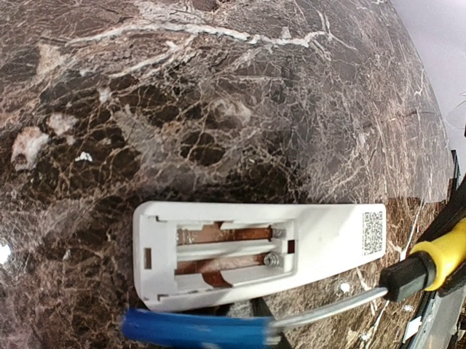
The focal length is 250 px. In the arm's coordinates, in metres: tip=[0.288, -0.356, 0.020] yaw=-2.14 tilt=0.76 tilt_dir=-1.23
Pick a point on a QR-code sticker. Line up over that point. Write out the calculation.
QR-code sticker: at (373, 225)
Going straight down, the gripper lands at: (232, 307)
Gap right in the image ~ 0.090 m
Gap up in the image ~ 0.029 m
Image right, in the arm's axes = (cos(yaw), sin(yaw)) = (cos(-2.14), sin(-2.14)) = (-0.539, -0.842)
Image up, in the arm's axes = (-sin(yaw), cos(yaw)) = (0.842, -0.539)
Move = gap right * image right + gap up * image up = 0.090 * (-0.539, -0.842) + 0.029 * (0.842, -0.539) = (-0.024, -0.091) m
Target = tip + move = (0.288, -0.356) + (-0.024, -0.091) = (0.264, -0.447) m
Length of the move = sqrt((-0.024)**2 + (-0.091)**2) = 0.094 m
Lined up before moving (within 0.02 m)? 0.094 >= 0.02, so no
